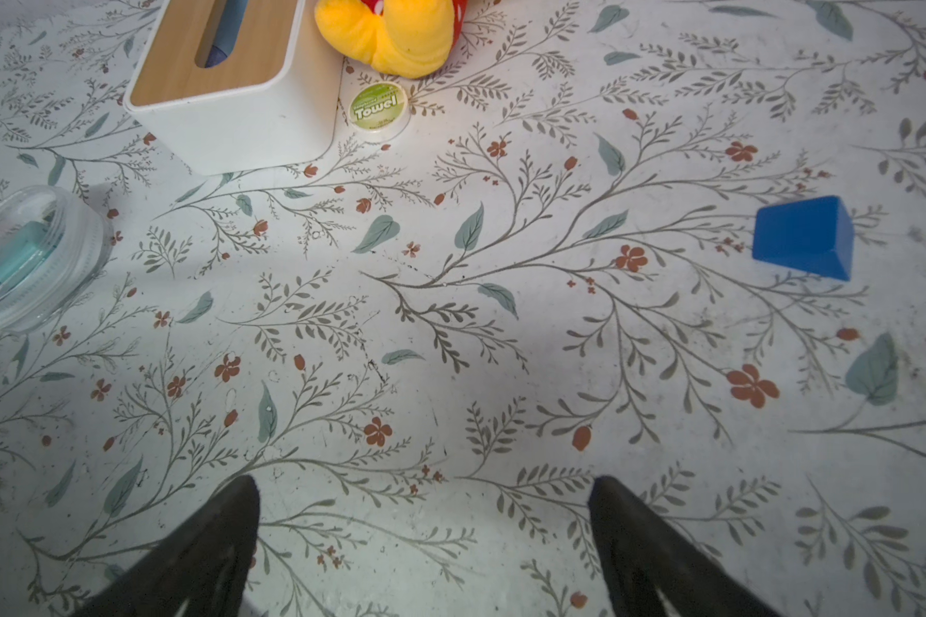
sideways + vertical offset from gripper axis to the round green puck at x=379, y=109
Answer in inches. It's 1 in left and 4 in up.
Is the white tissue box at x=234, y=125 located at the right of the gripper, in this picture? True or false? False
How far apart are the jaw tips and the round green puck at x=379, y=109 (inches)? I estimate 10 in.
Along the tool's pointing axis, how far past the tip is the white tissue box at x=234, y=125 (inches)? 8 in ahead.
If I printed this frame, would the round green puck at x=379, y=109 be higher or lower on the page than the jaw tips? In the frame, the round green puck at x=379, y=109 appears higher than the jaw tips.
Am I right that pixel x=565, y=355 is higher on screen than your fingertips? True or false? True.
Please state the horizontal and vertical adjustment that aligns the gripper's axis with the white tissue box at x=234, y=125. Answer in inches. Move 5 in left and 3 in up.
